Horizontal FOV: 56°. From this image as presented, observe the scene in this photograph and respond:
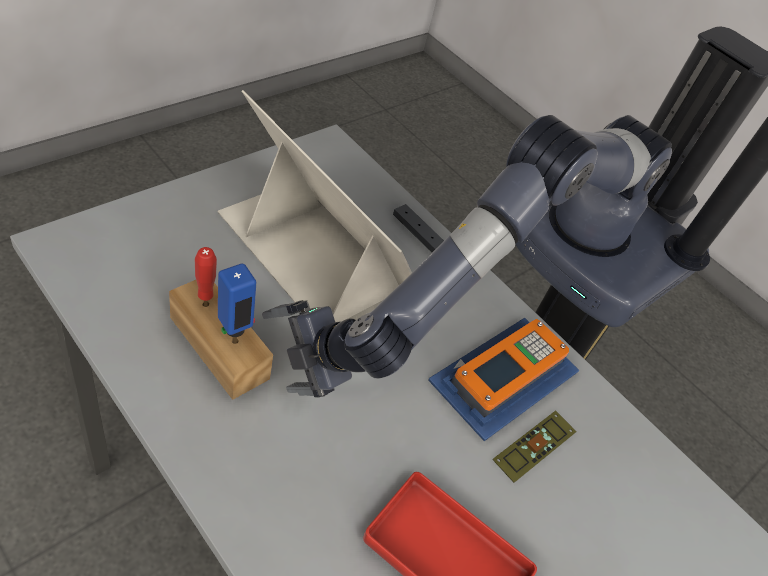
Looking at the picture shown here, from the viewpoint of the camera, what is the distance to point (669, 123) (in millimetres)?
1365

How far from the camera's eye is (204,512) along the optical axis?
1006 millimetres

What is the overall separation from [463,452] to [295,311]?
0.36 meters

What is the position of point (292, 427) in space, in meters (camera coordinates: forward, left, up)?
(1.117, 0.142, -0.216)

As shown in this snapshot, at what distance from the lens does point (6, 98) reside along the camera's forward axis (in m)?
2.30

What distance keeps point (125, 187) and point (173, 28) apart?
58.3cm

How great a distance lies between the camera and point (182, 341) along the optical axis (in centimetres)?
118.0

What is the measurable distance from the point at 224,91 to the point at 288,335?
1.91 meters

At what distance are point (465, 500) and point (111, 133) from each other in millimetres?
2117

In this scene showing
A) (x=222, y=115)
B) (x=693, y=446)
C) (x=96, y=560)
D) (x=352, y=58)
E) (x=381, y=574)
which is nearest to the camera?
(x=381, y=574)

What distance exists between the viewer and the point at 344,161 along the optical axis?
1552 mm

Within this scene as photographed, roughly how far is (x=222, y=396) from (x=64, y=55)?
5.595 ft

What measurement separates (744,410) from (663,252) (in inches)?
53.25

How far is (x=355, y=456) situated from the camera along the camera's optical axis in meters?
1.11

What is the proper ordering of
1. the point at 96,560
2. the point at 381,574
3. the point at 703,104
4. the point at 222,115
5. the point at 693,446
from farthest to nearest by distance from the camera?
the point at 222,115, the point at 693,446, the point at 96,560, the point at 703,104, the point at 381,574

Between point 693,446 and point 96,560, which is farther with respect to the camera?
point 693,446

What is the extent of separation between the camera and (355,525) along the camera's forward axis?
103.6cm

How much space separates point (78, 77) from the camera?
7.936 ft

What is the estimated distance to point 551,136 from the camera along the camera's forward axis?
92.2cm

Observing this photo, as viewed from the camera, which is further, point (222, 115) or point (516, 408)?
point (222, 115)

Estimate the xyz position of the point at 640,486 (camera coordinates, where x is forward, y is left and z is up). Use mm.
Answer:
(1170, -417, -322)

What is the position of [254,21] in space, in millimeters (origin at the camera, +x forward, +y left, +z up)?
(2741, 493, 1014)

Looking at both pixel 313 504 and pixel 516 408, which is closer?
pixel 313 504
